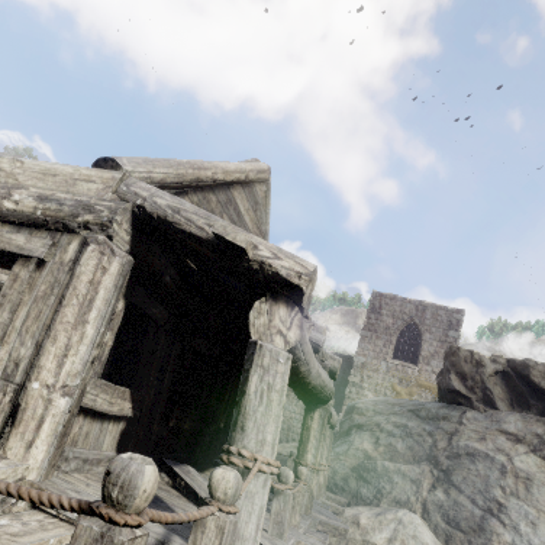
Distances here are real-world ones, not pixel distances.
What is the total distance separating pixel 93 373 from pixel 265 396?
2.15 meters

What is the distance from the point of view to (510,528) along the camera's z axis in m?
10.6

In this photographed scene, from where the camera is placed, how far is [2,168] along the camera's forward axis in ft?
18.5

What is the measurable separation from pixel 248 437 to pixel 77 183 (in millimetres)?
3422

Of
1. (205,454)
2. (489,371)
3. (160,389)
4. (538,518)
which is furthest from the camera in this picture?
(489,371)

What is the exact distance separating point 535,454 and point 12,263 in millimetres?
12662

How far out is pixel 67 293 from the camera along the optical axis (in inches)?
183

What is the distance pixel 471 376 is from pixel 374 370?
14800 millimetres

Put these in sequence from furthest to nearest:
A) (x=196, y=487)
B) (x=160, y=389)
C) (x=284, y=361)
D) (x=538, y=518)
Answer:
(x=538, y=518)
(x=160, y=389)
(x=196, y=487)
(x=284, y=361)

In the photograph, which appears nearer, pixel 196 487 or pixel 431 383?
pixel 196 487

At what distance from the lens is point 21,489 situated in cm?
188

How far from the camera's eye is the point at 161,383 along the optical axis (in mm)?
6907

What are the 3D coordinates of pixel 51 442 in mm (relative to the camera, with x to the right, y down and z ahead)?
(-1912, 1485, 4194)

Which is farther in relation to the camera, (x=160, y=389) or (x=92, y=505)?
(x=160, y=389)

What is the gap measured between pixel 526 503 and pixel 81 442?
1061 cm

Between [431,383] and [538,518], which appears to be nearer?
[538,518]

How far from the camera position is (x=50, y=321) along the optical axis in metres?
4.64

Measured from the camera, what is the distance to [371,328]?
30.4 metres

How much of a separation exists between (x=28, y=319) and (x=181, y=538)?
2514 millimetres

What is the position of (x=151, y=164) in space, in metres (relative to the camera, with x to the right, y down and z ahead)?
(-1.52, -1.38, 5.98)

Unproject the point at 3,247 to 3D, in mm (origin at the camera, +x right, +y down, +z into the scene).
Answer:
(-2777, -264, 4984)

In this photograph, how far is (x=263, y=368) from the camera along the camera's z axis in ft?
13.6

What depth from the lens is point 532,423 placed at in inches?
491
